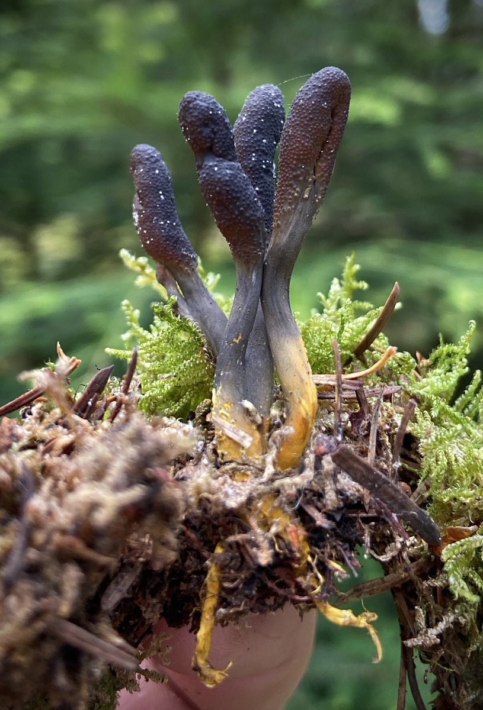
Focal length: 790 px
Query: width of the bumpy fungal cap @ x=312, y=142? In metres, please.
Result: Something like 0.007 m.
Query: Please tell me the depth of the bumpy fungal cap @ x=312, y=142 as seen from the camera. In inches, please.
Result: It's about 3.7 in away.
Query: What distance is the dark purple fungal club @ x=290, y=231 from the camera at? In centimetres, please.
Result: Looks like 9.9 cm.
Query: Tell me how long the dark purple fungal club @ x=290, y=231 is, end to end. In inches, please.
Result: Roughly 1.9 in at its longest.
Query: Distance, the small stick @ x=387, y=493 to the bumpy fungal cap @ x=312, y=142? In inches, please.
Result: They're about 1.7 in apart.
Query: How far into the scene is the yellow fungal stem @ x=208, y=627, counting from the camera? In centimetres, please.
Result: 8.6 cm, roughly.
